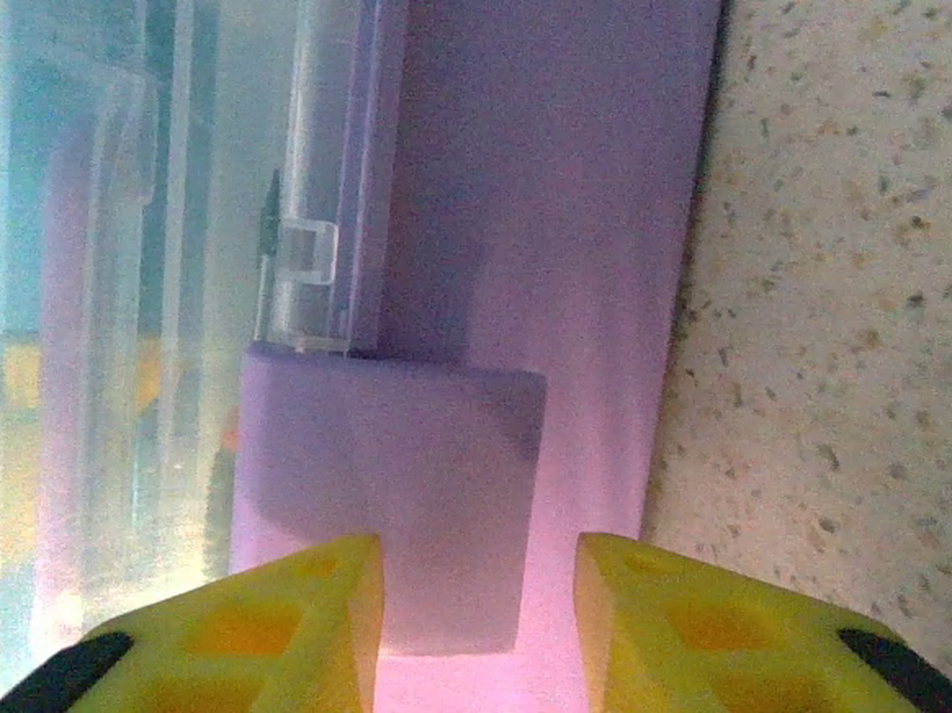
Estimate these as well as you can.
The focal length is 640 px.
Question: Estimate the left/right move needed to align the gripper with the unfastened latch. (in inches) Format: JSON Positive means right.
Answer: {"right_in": -0.6}

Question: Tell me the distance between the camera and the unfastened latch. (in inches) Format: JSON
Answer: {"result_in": 4.1}

